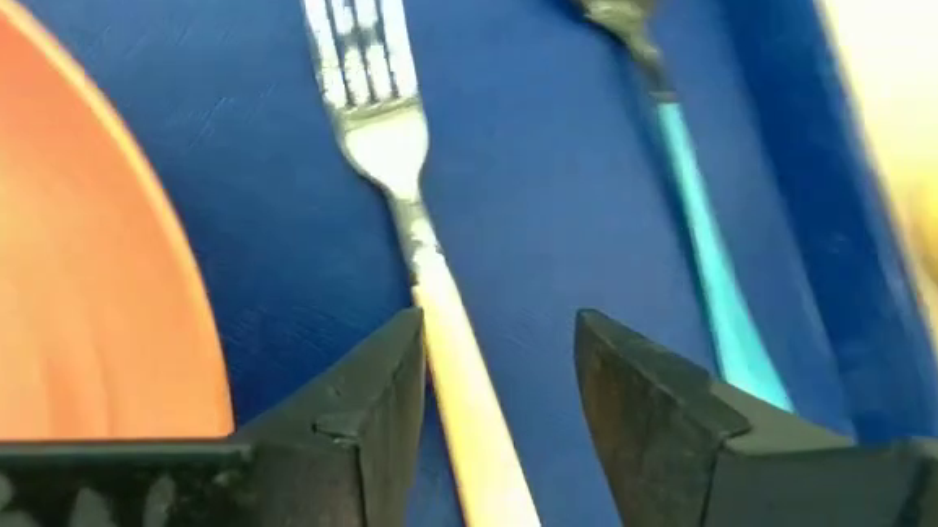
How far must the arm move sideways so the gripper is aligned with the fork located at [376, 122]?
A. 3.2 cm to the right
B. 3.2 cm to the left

B.

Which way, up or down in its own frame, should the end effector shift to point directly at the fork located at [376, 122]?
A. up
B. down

A.

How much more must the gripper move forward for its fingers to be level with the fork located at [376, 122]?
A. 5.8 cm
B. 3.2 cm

A.

